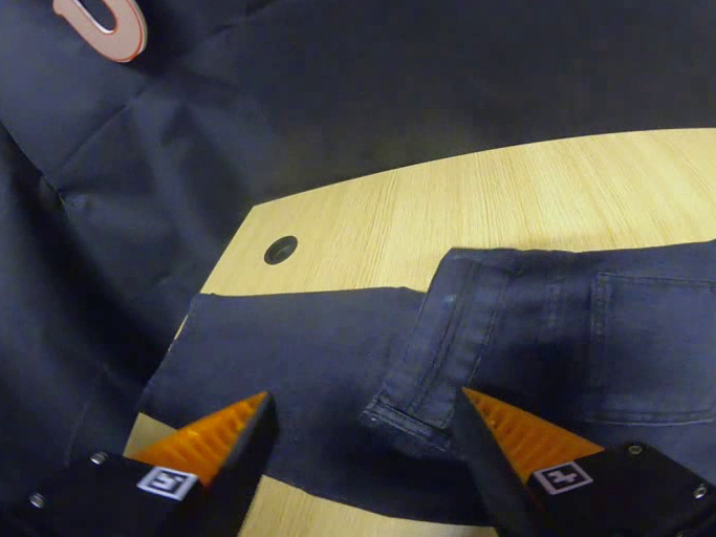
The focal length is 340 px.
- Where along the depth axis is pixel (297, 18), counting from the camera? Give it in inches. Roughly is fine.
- ~10 inches
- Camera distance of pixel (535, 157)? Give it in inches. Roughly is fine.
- ~14 inches
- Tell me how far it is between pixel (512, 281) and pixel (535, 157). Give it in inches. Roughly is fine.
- ~10 inches
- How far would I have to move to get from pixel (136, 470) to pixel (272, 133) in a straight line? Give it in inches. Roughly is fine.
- ~19 inches
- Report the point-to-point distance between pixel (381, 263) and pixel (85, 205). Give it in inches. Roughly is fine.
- ~25 inches
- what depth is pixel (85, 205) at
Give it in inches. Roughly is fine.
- ~20 inches
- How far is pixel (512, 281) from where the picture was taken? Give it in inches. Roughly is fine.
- ~8 inches
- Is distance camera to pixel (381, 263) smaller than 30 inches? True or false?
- True
